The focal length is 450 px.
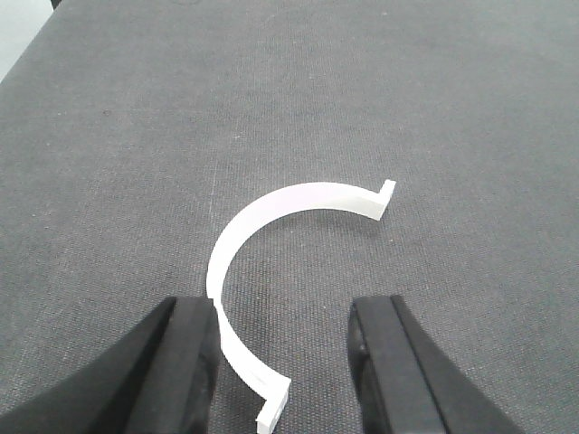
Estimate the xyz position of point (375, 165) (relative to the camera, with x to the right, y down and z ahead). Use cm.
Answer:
(8.6, -2.6, 39.0)

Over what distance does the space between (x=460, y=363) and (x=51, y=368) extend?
0.243m

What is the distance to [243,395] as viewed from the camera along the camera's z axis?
0.258m

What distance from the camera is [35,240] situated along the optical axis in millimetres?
329

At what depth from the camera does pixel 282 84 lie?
1.550 feet

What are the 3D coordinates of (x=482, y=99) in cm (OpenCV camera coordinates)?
(21.1, -9.8, 46.2)

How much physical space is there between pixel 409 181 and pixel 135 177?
22.9cm

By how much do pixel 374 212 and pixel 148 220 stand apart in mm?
172

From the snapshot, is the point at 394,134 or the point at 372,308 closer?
the point at 372,308

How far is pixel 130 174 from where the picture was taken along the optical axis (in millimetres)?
377

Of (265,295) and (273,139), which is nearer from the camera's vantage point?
(265,295)

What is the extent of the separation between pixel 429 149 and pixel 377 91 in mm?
96

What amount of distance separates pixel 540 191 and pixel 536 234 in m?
0.051

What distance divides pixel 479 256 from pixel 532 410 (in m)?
0.106

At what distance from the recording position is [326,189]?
0.339 metres

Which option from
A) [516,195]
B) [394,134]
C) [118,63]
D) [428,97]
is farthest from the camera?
[118,63]

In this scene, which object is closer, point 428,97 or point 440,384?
point 440,384

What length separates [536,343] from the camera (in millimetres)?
282

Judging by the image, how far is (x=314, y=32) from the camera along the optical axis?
0.549 metres

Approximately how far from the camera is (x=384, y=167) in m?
0.389

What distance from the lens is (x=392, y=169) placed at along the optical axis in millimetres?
387

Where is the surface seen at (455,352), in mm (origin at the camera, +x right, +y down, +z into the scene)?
(110, 96, 277)

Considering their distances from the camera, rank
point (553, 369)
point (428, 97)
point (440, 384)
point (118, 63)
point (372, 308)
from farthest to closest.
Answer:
point (118, 63), point (428, 97), point (553, 369), point (372, 308), point (440, 384)
